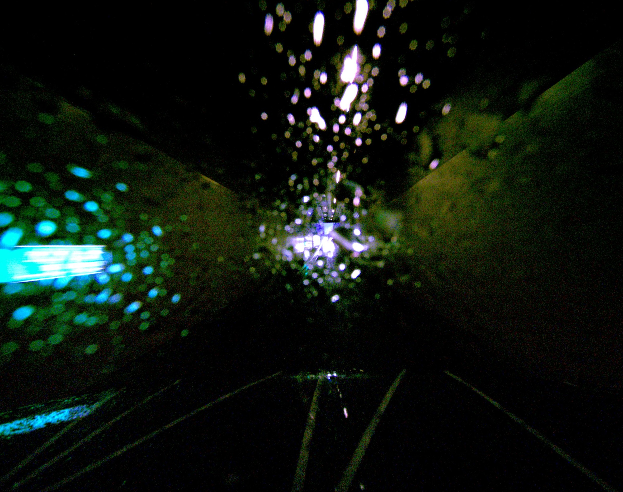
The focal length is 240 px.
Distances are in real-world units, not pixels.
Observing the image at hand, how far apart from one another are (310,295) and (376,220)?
17.2 ft

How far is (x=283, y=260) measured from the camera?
13.7 meters

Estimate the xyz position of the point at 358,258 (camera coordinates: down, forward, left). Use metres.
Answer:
(0.95, 18.38, -3.65)

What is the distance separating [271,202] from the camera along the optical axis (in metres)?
11.2

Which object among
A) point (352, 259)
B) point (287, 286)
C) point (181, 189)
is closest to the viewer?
point (181, 189)

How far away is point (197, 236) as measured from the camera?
16.2ft

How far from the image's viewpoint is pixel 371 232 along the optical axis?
1260 cm

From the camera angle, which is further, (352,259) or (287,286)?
(352,259)

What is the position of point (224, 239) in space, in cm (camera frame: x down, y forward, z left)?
(-16, 615, 217)

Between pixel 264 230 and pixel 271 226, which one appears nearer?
pixel 264 230

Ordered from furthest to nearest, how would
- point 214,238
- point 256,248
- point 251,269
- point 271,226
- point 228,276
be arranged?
point 271,226
point 256,248
point 251,269
point 228,276
point 214,238

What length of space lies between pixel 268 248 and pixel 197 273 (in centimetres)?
572

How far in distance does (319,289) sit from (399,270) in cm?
312

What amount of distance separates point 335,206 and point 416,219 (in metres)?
17.1

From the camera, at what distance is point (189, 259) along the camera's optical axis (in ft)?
15.4

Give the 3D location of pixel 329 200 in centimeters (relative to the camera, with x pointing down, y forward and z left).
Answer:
(-333, 1750, -136)

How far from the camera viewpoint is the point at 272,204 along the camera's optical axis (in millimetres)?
11537

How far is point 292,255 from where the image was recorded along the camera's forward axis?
17134mm

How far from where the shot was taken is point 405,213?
266 inches

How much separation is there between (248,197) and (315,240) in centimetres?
3673

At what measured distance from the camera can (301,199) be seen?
18.4 metres

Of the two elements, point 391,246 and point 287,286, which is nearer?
point 391,246

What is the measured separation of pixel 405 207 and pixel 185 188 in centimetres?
553
